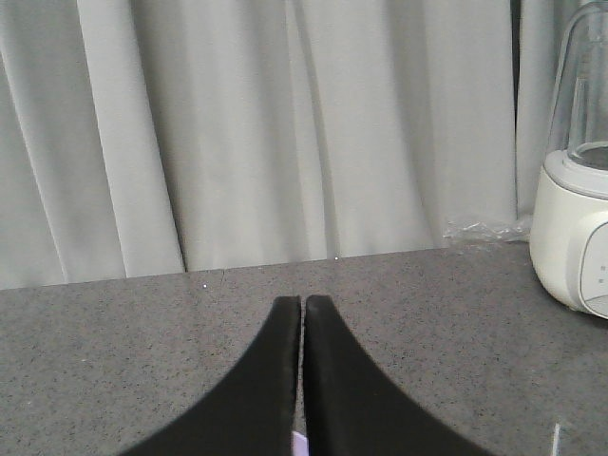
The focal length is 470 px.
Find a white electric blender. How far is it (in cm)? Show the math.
Location: (568, 237)
Edges: (569, 25), (569, 305)
Size in the image = 305 - 25 = 280 px
Physical size ≈ 33.8 cm
Depth = focal length · physical size / size in the image = 470 · 33.8 / 280 = 56.7 cm
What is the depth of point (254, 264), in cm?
78.9
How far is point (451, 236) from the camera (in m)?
0.804
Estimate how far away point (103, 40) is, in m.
0.630
